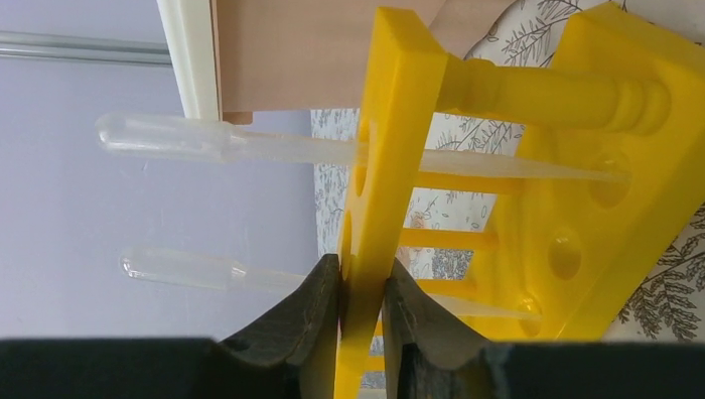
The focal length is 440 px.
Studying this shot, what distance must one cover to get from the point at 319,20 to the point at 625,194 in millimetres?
133

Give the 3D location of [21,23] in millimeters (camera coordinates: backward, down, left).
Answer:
(-669, -263, 495)

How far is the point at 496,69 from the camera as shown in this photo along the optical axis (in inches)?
3.95

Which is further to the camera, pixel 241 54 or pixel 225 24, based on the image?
pixel 241 54

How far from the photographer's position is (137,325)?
67.8cm

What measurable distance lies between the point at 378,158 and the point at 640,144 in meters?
0.075

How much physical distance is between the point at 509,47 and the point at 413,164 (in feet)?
0.482

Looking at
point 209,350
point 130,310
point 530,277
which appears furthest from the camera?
point 130,310

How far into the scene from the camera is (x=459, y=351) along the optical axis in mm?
71

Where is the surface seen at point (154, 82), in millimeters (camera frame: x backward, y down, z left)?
(-749, -198, 334)

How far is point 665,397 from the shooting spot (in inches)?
1.18

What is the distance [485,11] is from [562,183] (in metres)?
0.099

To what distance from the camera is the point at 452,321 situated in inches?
3.44

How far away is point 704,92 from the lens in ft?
0.319

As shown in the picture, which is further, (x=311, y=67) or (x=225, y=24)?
(x=311, y=67)

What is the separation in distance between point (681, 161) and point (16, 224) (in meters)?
0.811

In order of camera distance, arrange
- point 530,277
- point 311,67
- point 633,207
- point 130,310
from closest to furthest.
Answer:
point 633,207 → point 530,277 → point 311,67 → point 130,310

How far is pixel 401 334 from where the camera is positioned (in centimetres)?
8.6

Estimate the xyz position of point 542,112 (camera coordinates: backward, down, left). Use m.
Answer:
(-0.103, -0.021, -0.045)

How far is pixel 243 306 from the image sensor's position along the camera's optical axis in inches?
28.39

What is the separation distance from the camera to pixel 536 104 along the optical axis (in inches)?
4.02

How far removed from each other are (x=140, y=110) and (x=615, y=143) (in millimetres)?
757
